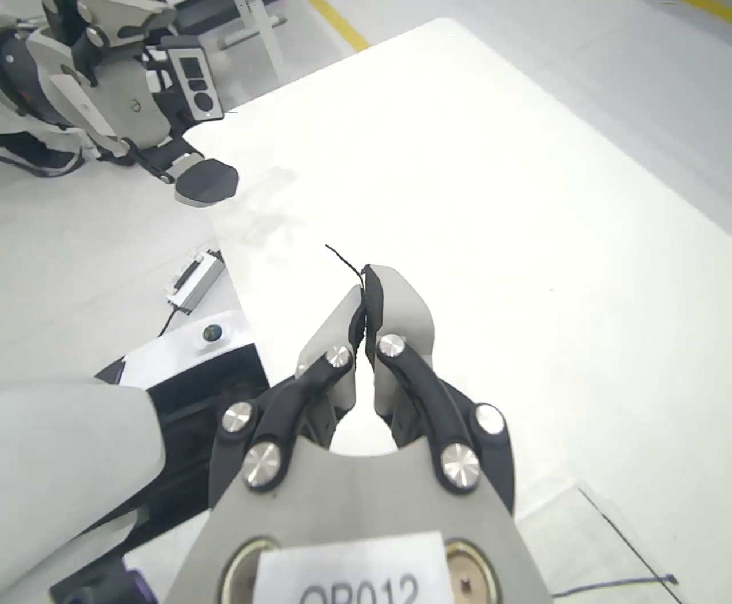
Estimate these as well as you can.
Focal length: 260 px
the spot at <574, 268> depth: 0.321 metres
camera depth of the white bench located at <485, 199>: 0.360 metres
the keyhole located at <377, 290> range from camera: No keyhole visible
